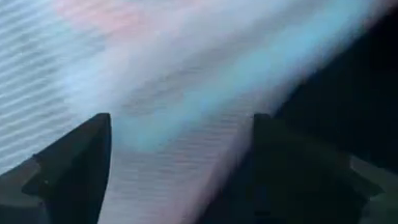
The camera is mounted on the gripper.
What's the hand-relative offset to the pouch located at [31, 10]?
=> Left 2.5 inches, then up 1.1 inches, then forward 1.9 inches
